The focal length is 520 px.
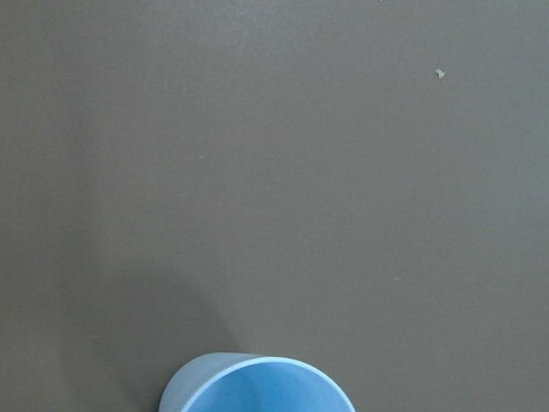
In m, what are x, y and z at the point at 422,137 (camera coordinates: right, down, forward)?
(0.090, -0.042, 0.325)

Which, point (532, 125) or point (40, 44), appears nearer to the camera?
point (40, 44)

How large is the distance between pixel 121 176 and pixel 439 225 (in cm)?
18.8

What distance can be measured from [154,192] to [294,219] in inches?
3.06

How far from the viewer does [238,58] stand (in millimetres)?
288

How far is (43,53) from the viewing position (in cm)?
25.2

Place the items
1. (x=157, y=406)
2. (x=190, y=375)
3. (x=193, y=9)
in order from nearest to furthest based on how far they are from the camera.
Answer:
(x=190, y=375) < (x=157, y=406) < (x=193, y=9)

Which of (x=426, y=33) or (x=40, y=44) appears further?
(x=426, y=33)

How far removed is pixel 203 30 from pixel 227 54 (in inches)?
0.69

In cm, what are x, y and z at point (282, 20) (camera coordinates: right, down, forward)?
(0.4, -10.6, 30.1)

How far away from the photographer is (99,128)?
0.26m

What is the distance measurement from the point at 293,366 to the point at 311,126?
0.15m

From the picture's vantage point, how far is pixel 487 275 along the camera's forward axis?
0.33 metres

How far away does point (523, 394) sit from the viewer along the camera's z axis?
327 mm

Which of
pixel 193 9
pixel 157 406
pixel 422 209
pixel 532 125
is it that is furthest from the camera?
pixel 532 125

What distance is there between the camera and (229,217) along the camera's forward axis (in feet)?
0.90

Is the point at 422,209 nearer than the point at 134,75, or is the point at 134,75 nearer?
the point at 134,75

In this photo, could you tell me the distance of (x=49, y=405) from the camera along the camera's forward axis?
23.3 centimetres

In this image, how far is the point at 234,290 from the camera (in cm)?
27.1

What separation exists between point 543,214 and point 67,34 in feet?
1.01

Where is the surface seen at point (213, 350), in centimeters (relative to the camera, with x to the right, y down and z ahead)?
(-3.1, 7.4, 26.3)

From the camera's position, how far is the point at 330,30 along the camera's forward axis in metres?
0.31

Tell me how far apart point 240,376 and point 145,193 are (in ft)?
0.34
